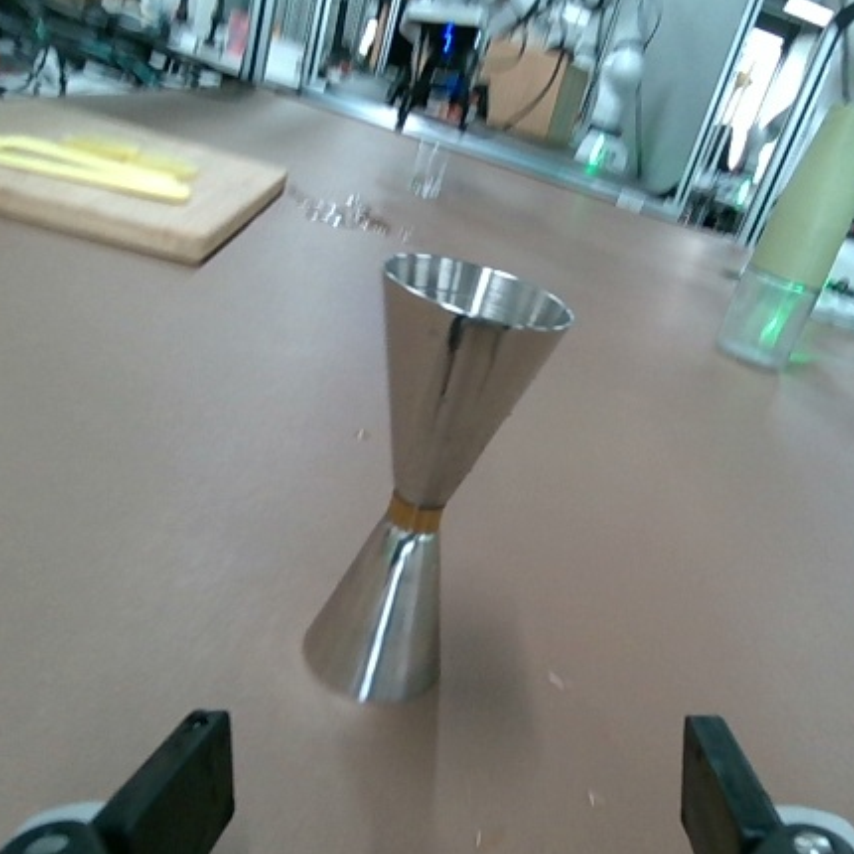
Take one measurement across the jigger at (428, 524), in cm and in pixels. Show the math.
Physical size ~ 12.1 cm
Endpoints: (391, 701), (484, 268)
Size in the image = sqrt((484 - 391)**2 + (701 - 268)**2) = 443 px
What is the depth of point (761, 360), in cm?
72.6
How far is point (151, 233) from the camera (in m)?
0.481
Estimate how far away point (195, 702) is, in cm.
19.2
